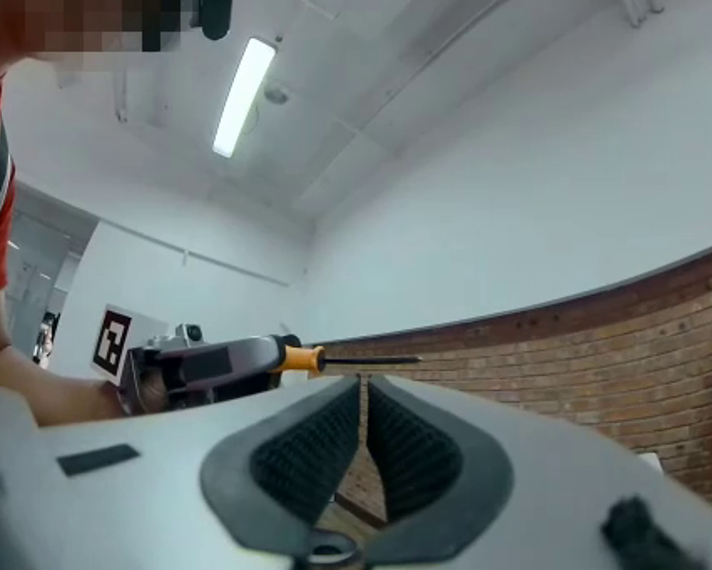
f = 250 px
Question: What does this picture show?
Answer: A wide-angle view from a gripper over a white table, with a person's arm, a handheld device and an orange-handled screwdriver in a room with white and brick walls.

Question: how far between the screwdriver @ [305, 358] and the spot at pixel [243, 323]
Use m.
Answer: Roughly 2.83 m.

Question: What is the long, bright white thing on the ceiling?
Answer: A strip light

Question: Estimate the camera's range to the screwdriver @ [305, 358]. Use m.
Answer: Roughly 0.19 m.

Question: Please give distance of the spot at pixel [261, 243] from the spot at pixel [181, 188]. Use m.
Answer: Roughly 1.21 m.

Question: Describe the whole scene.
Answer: A dark two-fingered gripper points forward over a white table, and beyond it a person's arm reaches in from the left next to another gripper-like device and a screwdriver with an orange handle. The room behind has white walls, a section of brick and a bright strip light on the ceiling. A black-and-white square marker is visible on the left.

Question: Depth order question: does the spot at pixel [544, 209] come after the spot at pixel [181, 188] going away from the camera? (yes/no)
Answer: No.

